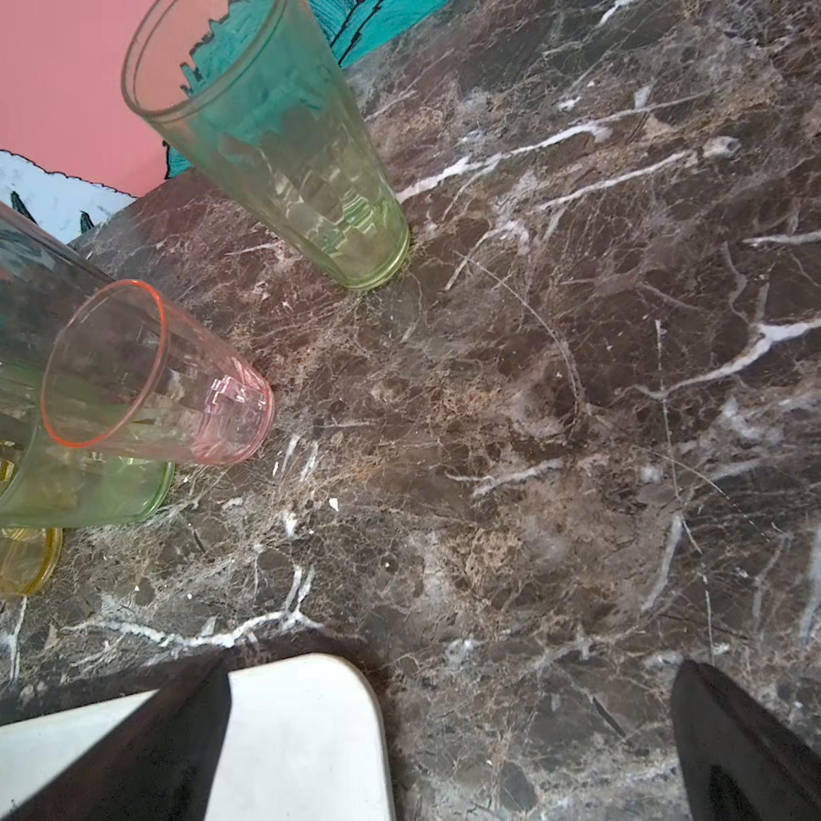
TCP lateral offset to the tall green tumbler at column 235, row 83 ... Left 8 centimetres
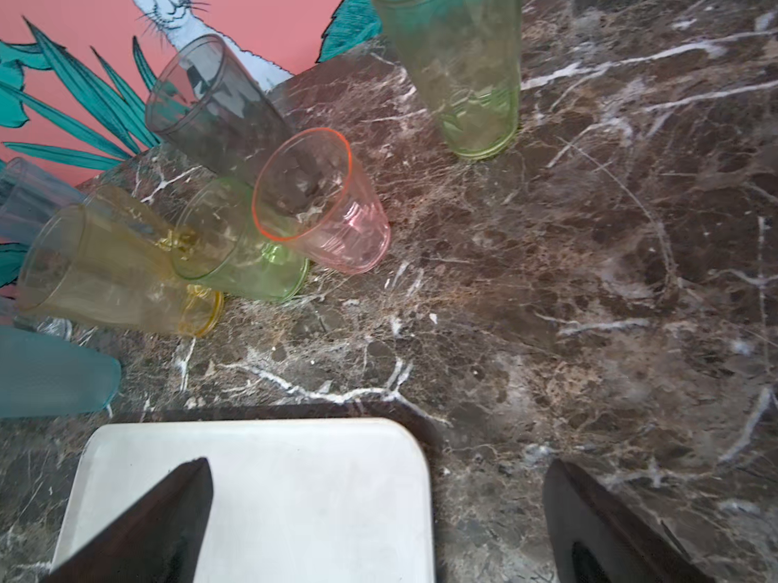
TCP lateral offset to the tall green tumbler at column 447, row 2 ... Right 4 centimetres
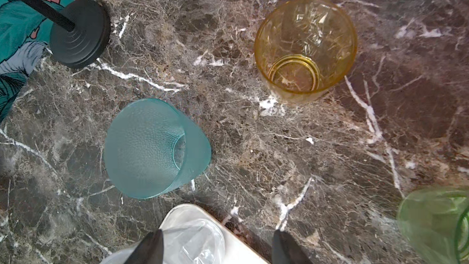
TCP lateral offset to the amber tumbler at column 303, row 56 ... Right 11 centimetres
